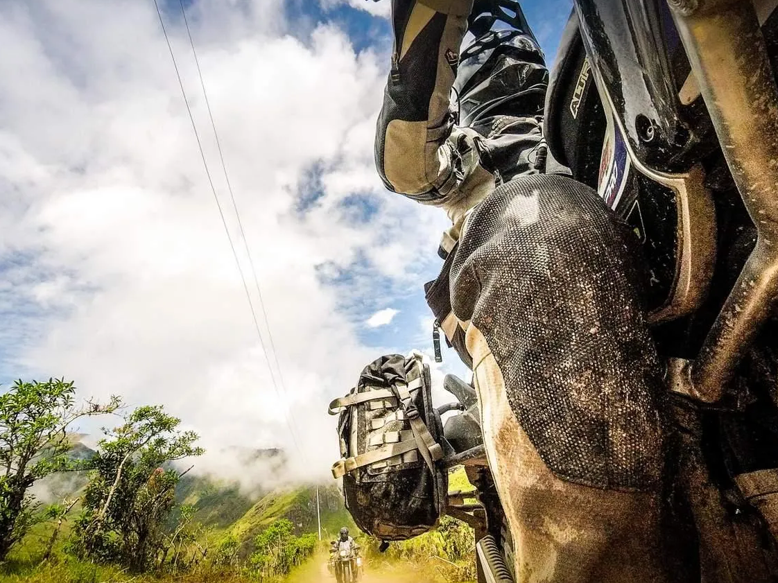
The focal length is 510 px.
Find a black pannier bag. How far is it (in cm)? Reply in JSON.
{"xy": [390, 449], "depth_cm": 90.0}
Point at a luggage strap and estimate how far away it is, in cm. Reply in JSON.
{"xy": [418, 423], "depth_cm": 90.7}
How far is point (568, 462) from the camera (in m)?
0.450
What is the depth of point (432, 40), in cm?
76.7
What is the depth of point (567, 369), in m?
0.456
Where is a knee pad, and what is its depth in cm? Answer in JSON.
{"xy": [565, 328], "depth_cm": 46.3}
